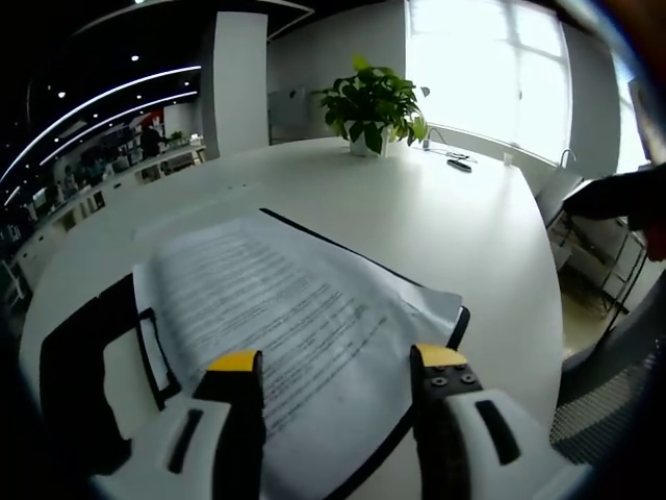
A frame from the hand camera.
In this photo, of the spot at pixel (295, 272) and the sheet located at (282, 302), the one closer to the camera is the sheet located at (282, 302).
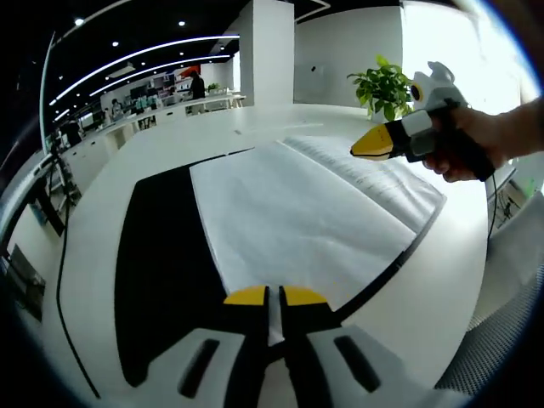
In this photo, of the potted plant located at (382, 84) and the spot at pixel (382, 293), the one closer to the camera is the spot at pixel (382, 293).
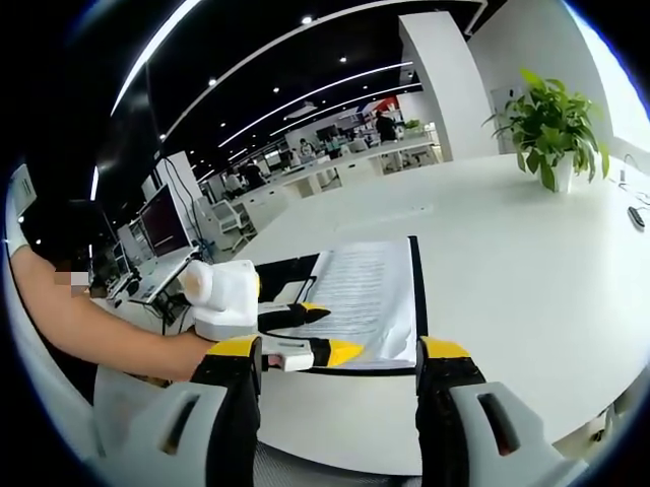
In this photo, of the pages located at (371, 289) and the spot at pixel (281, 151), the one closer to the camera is the pages located at (371, 289).
